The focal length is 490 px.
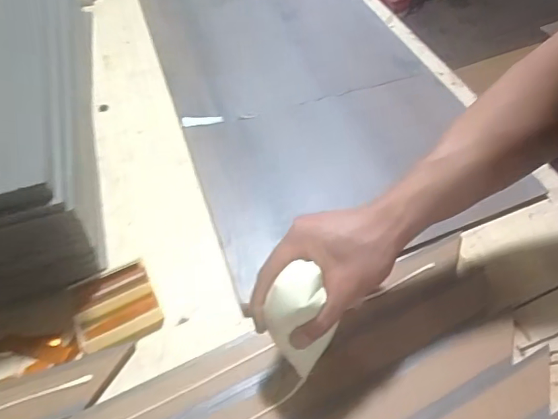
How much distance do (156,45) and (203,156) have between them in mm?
275

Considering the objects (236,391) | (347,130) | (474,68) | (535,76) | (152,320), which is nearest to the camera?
(535,76)

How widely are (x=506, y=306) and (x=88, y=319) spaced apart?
39.2 cm

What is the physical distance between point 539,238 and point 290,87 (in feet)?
1.27

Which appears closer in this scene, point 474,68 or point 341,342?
point 341,342

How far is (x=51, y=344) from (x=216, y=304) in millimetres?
141

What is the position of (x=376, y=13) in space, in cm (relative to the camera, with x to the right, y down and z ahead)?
(17.6, -35.7, 83.4)

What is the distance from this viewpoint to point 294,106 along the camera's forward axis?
67.5 cm

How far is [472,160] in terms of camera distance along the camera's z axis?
1.243ft

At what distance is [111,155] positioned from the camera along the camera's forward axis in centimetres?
63.8

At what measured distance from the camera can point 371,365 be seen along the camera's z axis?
43.8 cm

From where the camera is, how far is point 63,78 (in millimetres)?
708

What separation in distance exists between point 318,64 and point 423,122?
19.7 cm

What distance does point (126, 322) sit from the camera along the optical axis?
49.0cm

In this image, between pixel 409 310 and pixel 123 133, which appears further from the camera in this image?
pixel 123 133

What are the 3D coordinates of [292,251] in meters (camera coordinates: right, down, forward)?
(0.012, 0.031, 0.391)

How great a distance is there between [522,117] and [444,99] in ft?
0.99

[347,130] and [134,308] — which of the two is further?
[347,130]

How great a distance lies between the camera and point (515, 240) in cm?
51.5

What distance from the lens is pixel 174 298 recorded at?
50.2cm

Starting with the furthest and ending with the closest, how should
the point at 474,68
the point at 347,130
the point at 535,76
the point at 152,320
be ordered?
the point at 474,68
the point at 347,130
the point at 152,320
the point at 535,76

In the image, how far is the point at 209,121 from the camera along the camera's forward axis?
2.165ft

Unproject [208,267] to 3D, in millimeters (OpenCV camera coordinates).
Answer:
(-69, 56, 523)
